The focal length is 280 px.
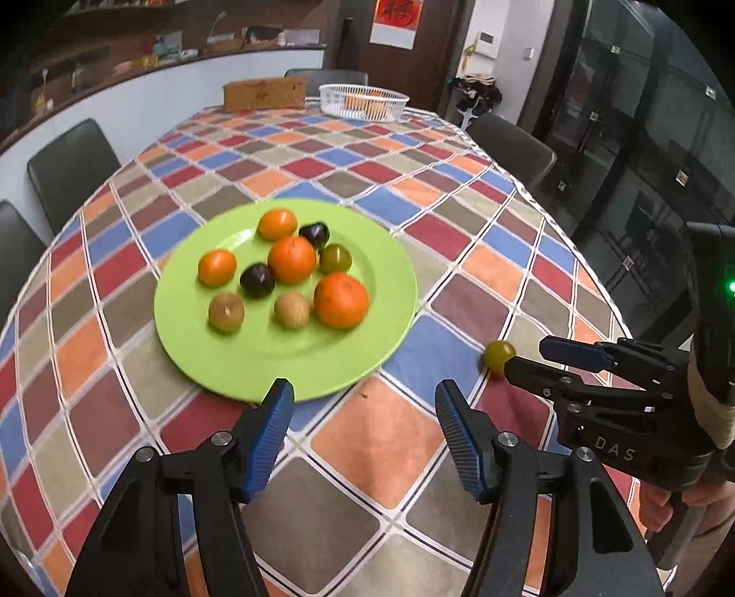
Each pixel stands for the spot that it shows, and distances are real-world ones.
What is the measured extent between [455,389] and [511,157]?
2.241 feet

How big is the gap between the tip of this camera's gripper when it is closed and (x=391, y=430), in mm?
63

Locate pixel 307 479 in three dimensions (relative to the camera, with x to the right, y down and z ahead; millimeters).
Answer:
(-34, 100, 146)

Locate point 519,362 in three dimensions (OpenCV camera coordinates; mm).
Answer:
(97, 31, 156)

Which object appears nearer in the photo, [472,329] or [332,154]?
[472,329]

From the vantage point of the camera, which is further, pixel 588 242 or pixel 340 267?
pixel 588 242

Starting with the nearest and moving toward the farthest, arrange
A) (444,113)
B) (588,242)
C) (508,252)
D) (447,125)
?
1. (508,252)
2. (447,125)
3. (588,242)
4. (444,113)

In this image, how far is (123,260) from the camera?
8.99 inches

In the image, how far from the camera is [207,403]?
0.16 meters

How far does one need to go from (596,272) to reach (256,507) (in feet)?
5.11

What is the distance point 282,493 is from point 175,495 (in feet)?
0.30

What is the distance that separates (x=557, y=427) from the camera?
18.4 centimetres

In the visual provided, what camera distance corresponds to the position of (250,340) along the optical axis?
7.61 inches

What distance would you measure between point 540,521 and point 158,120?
6.248 ft

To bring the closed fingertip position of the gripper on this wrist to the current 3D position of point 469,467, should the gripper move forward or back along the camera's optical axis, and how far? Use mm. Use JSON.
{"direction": "back", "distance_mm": 54}

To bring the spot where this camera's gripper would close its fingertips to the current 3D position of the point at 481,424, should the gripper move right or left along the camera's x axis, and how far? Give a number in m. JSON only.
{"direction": "right", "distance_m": 0.041}

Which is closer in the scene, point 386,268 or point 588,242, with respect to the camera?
point 386,268

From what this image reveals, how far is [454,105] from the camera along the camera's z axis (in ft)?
5.44

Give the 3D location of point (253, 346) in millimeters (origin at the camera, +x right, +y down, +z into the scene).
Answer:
(-79, 25, 191)

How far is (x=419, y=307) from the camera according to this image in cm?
24.2

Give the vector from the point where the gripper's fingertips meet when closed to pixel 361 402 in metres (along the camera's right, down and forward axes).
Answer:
(-0.002, 0.026, 0.053)

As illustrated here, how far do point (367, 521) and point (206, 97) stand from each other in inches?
85.66

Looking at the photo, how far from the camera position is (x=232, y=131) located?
19.63 inches

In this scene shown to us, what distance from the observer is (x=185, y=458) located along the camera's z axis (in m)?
0.07

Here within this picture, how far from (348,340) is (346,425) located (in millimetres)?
59

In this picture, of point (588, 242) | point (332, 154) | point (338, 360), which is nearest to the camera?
point (338, 360)

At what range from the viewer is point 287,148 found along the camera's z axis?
43.7 cm
